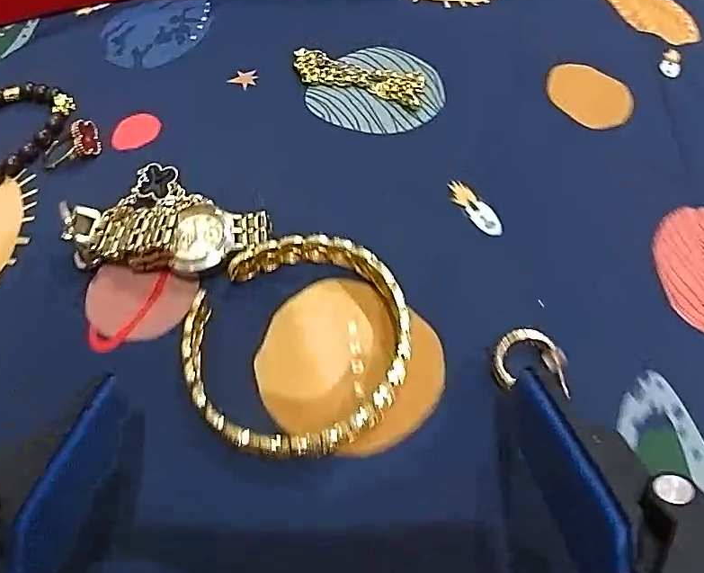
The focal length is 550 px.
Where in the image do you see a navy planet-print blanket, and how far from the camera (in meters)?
(631, 185), 0.164 meters

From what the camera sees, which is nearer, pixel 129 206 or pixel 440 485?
pixel 440 485

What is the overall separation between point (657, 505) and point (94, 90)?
0.225 m

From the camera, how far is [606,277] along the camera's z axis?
14.8 centimetres

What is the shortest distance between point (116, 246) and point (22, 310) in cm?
3.7

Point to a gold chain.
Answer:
[363,78]

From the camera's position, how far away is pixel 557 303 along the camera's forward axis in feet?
0.474

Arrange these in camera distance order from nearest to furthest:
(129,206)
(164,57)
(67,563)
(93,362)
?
1. (67,563)
2. (93,362)
3. (129,206)
4. (164,57)

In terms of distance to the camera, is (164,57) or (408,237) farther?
(164,57)

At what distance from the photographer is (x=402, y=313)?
0.453ft

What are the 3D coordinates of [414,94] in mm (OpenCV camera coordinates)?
(23, -67, 188)

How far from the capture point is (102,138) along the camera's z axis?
7.25 inches

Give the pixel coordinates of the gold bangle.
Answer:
(298, 341)

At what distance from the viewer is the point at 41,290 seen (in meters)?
0.152

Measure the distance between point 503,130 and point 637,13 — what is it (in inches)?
4.83

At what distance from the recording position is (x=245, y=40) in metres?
0.208

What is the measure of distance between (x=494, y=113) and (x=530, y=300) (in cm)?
7.3

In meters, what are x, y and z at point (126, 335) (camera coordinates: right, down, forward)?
(-0.061, 0.014, 0.144)

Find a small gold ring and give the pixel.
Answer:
[529,353]

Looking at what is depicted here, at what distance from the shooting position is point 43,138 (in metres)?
0.181

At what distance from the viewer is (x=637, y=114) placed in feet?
0.594

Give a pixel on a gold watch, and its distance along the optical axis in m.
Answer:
(173, 234), 0.149 m
